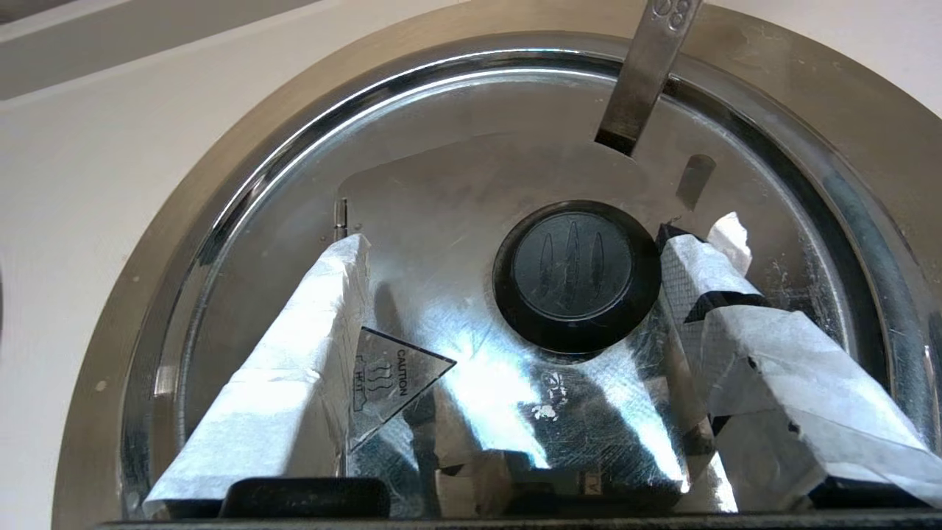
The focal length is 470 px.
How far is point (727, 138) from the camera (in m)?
0.15
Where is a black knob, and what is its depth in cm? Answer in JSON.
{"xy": [575, 275], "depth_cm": 9.0}
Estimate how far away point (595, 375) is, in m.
0.09
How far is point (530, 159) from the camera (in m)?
0.12
